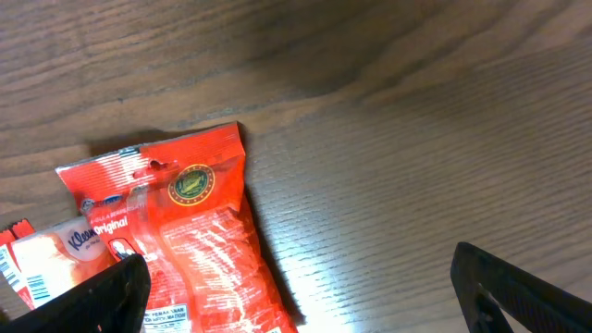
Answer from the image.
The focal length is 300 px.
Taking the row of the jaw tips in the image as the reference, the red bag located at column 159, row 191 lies above it.
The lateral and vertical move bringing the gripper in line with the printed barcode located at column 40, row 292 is 14 centimeters left and 6 centimeters down.
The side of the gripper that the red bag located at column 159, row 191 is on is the left.
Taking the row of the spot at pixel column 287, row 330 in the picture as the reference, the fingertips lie above it.
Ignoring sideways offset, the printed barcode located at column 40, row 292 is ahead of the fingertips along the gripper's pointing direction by 4 centimeters.
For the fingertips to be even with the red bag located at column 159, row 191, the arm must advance 9 centimeters.
